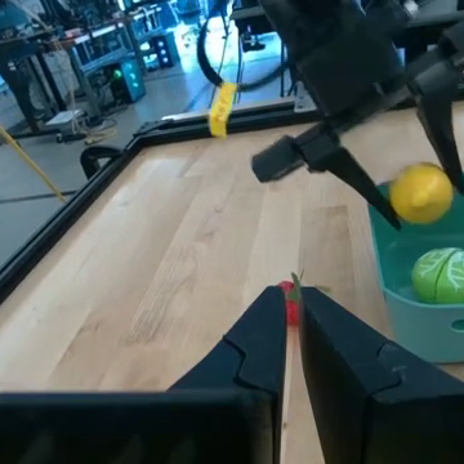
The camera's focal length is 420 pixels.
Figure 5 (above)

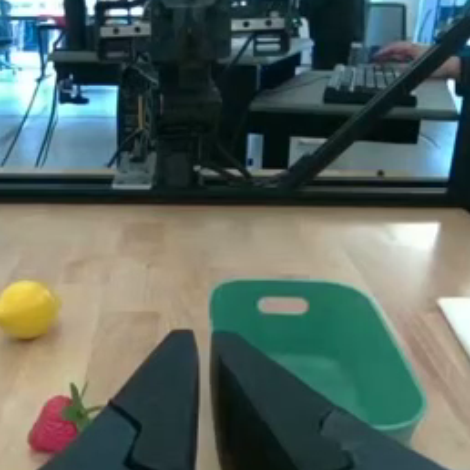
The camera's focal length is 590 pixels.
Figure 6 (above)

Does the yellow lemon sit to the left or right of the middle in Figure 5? right
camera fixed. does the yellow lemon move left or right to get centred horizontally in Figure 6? right
